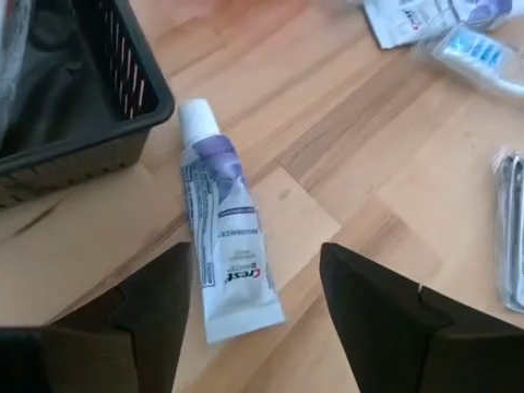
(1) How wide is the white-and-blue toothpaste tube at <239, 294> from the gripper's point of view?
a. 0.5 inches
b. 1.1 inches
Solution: b
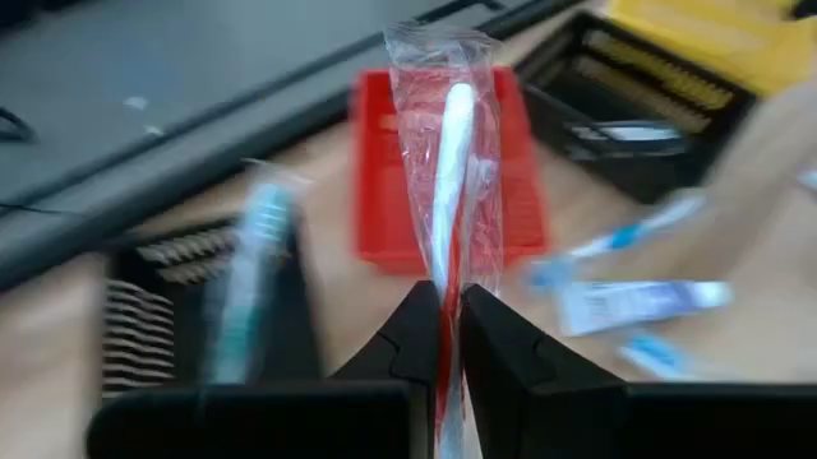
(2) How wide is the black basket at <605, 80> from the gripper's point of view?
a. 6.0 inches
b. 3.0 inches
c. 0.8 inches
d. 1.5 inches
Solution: a
